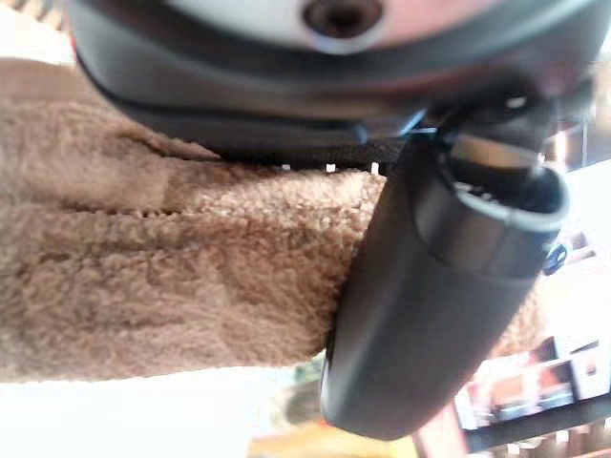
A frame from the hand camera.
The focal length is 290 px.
Comparing the spot at pixel (480, 57) with the spot at pixel (531, 315), the object at greater depth is the spot at pixel (531, 315).
Measured in 3D, the distance from the spot at pixel (478, 331) to the spot at pixel (183, 118) is 8 cm.
Looking through the camera, the spot at pixel (118, 235) is about 9 cm away.
Relative to the camera, the spot at pixel (478, 331) sits at a depth of 6 cm.
Measured from the camera, the spot at pixel (183, 118) is 6 cm away.
From the viewpoint of this photo, the spot at pixel (562, 209) is 5 cm away.
From the lens, the spot at pixel (434, 359) is about 7 cm away.
